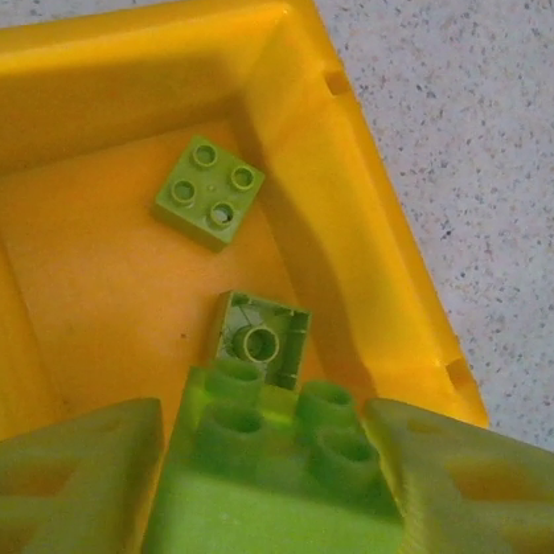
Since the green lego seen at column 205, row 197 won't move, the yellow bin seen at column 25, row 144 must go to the right in the image to meet it.
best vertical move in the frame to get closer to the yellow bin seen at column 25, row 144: up
